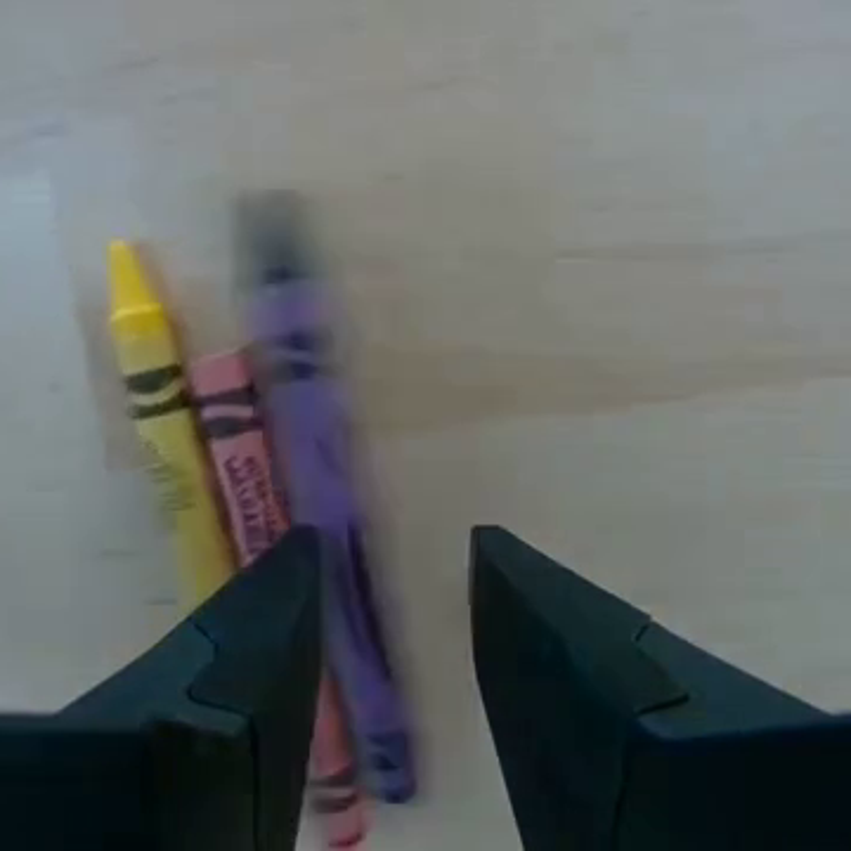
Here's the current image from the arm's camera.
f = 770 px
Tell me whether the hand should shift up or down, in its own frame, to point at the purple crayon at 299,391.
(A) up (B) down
(A) up
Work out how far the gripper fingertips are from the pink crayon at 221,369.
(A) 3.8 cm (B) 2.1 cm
(A) 3.8 cm
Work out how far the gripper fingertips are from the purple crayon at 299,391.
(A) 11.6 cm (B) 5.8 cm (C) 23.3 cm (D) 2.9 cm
(D) 2.9 cm
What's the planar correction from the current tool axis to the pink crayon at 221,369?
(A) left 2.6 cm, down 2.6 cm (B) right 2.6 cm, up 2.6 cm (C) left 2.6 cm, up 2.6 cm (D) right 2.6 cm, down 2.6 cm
(C) left 2.6 cm, up 2.6 cm
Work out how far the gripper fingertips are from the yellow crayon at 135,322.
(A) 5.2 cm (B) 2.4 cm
(A) 5.2 cm
